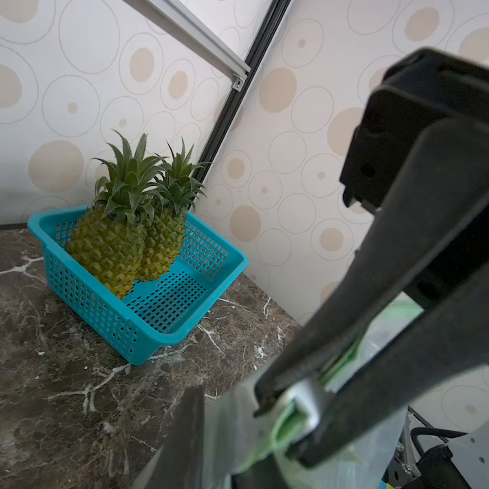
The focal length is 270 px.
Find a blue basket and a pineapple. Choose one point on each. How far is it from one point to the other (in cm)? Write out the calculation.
Blue basket: at (159, 311), depth: about 50.3 cm
Pineapple: at (179, 187), depth: about 45.3 cm
Offset in the image plane: about 20.8 cm
Depth offset = 50.3 - 45.3 = 5.0 cm
Total distance = sqrt(offset in the image plane^2 + depth offset^2) = sqrt(20.8^2 + 5.0^2) = 21.4 cm
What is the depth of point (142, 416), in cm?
35.0
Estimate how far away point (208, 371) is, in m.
0.455
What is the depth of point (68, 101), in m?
0.482
